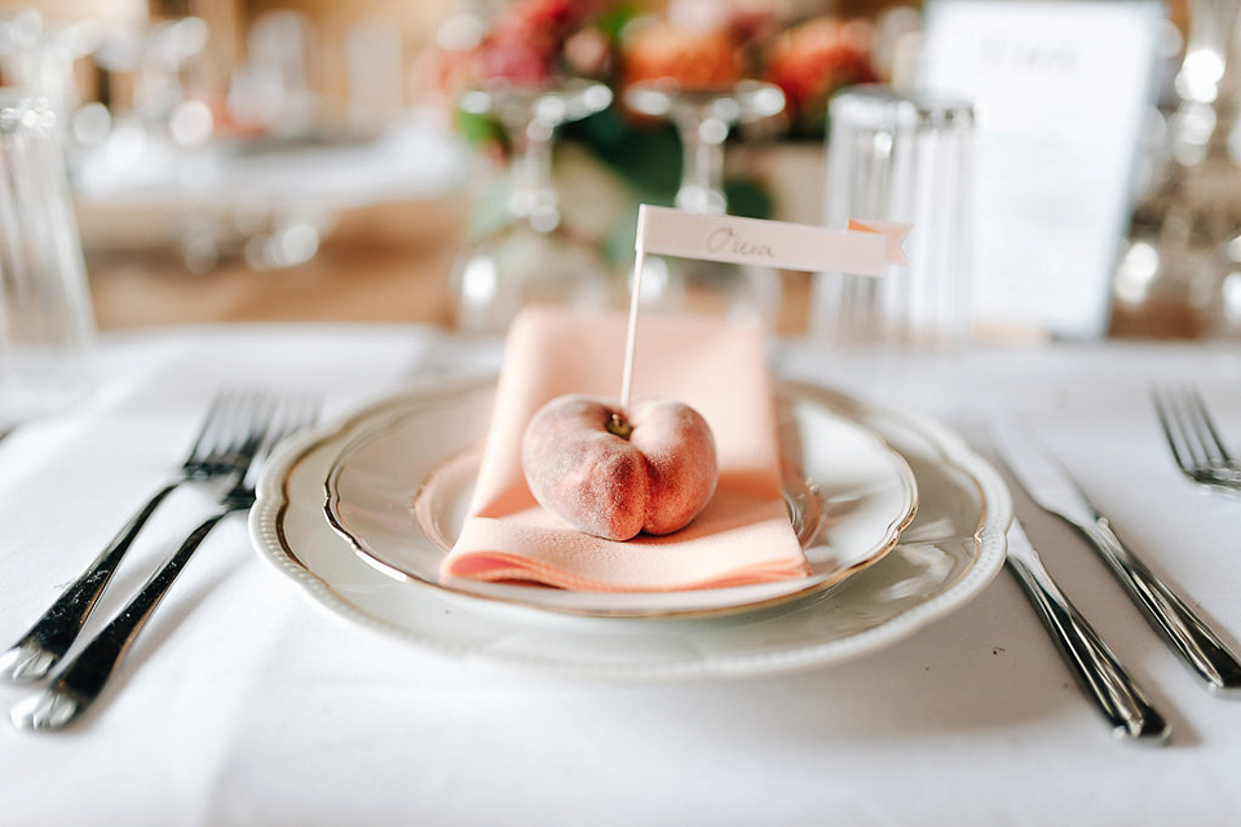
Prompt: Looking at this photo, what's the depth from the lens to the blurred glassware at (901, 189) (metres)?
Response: Approx. 0.710 metres.

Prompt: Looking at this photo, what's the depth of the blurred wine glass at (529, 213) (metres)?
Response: Approx. 0.834 metres.

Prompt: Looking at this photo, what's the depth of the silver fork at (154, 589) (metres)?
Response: Approx. 0.470 metres.

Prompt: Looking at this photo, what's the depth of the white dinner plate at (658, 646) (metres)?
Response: Approx. 0.420 metres.

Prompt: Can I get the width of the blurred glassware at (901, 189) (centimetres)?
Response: Approx. 7.7 centimetres.

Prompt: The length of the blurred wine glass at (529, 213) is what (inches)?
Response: Approx. 6.2 inches.

